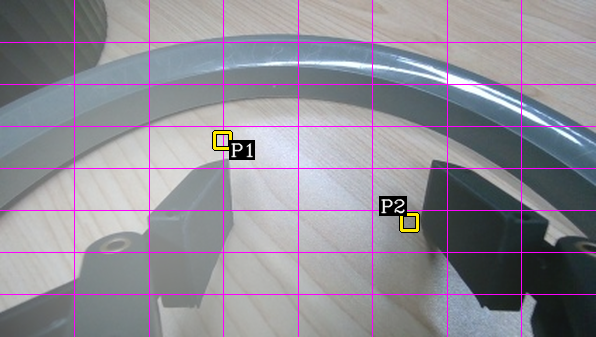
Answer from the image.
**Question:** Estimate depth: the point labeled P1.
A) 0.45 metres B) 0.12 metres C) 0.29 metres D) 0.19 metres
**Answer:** B

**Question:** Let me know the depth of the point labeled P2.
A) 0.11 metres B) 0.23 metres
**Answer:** A

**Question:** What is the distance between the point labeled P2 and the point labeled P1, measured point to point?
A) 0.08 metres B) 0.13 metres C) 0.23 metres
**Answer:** A

